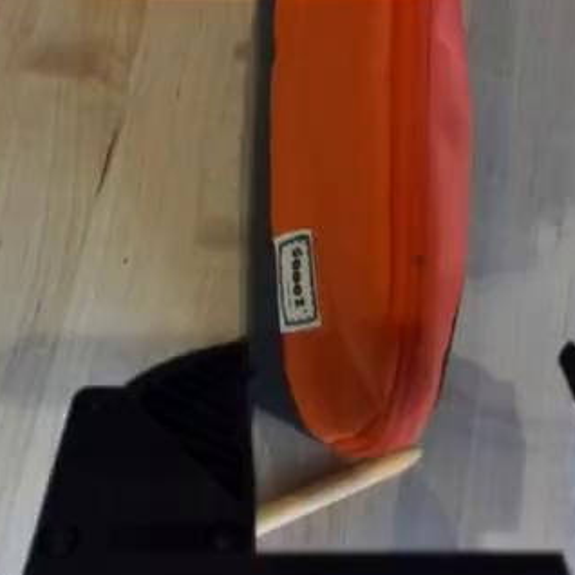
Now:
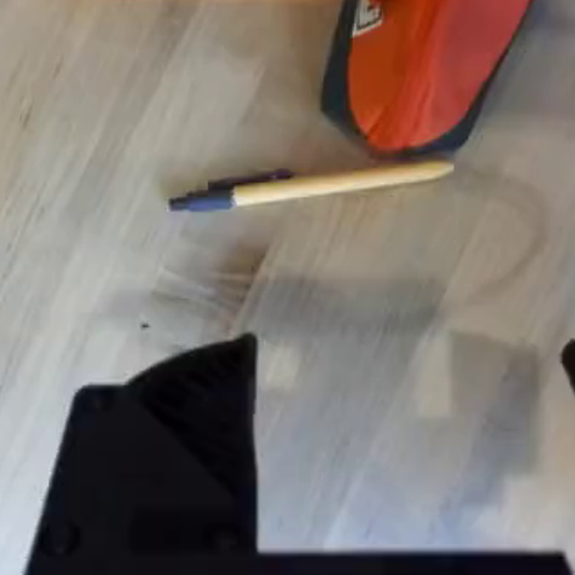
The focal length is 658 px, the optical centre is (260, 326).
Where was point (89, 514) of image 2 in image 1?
on the gripper
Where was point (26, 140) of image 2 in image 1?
out of view
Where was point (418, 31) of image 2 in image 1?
[379, 365]
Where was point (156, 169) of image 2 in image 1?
hidden
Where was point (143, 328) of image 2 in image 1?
out of view
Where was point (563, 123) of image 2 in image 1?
[521, 363]
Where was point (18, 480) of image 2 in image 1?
out of view
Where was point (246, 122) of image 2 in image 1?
hidden
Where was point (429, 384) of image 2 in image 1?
out of view
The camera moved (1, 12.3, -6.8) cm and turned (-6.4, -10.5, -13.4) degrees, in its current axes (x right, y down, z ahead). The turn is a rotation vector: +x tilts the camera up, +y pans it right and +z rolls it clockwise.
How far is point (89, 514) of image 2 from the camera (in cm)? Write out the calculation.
Match in image 1: it moves with the camera, so can't triangulate
Depth by eye ≈ 11.1 cm
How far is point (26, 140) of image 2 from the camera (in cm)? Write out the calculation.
Match in image 1: out of view, so can't triangulate
Depth by eye ≈ 35.0 cm
